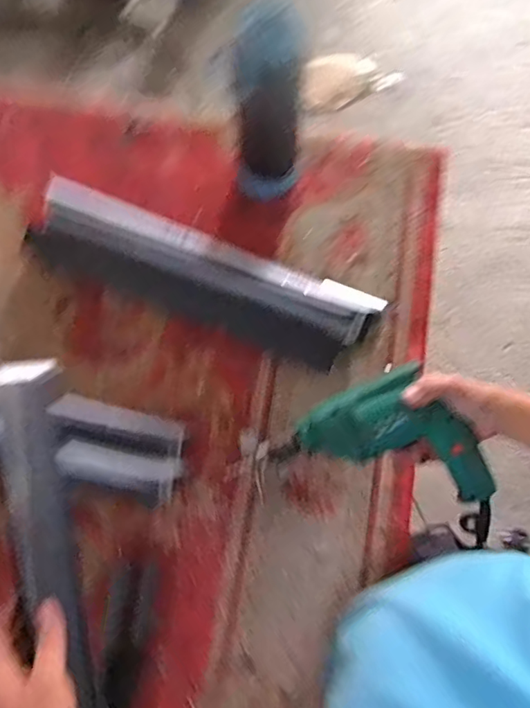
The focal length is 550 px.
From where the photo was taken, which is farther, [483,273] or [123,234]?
[483,273]

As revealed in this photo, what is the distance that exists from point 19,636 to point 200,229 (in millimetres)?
554

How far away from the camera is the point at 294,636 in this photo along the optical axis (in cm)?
67.1

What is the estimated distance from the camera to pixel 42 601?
453mm

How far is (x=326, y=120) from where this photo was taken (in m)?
1.900

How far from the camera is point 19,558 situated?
457 millimetres

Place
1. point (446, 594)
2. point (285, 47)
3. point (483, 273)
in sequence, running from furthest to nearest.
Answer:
point (483, 273)
point (285, 47)
point (446, 594)

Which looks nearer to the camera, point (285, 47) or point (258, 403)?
point (285, 47)

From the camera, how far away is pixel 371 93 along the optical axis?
1.802m

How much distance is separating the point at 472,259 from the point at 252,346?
3.611 ft

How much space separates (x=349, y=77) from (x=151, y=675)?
1737 millimetres

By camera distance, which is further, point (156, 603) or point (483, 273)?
point (483, 273)

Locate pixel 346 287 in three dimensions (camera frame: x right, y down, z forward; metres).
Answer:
(0.116, -0.094, 0.775)

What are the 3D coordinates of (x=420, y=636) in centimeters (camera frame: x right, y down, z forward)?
(11.1, 20.2, 39.1)

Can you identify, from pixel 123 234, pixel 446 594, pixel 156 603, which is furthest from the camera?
pixel 123 234

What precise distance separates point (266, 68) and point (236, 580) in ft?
2.000

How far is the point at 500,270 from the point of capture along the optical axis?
1.624m

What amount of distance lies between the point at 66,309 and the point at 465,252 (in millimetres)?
1243

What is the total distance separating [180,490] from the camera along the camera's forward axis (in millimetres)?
722

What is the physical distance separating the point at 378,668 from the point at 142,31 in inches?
81.06

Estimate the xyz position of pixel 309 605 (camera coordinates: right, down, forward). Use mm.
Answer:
(55, 311, 678)

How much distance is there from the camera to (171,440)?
710 millimetres

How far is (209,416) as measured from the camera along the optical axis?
75.7cm
